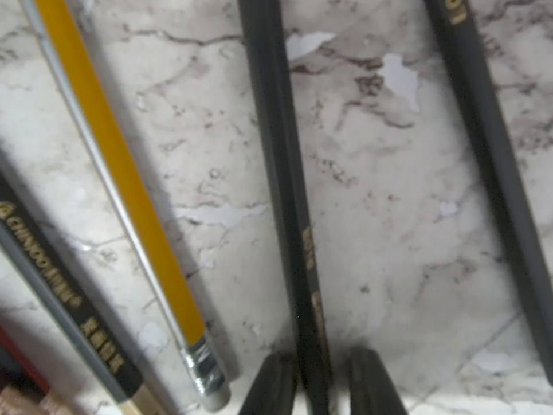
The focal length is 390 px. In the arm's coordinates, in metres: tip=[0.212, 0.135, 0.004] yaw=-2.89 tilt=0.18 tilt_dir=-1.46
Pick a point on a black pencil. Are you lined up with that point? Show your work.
Black pencil: at (274, 83)
Going straight down, the gripper lands at: (312, 377)
Offset right in the image ~ -0.008 m
Offset up in the image ~ 0.067 m
Image right, in the arm's axes = (cos(yaw), sin(yaw)) = (cos(-2.89), sin(-2.89)) = (-0.969, -0.249)
Image up, in the arm's axes = (-sin(yaw), cos(yaw)) = (0.249, -0.969)
Move = offset right * image right + offset up * image up = -0.008 * (-0.969, -0.249) + 0.067 * (0.249, -0.969) = (0.024, -0.063) m
New position = tip + move = (0.212, 0.135) + (0.024, -0.063) = (0.236, 0.072) m
Distance to move = sqrt(0.024**2 + (-0.063)**2) = 0.067 m
Lined up (within 0.02 m)? 0.067 >= 0.02, so no
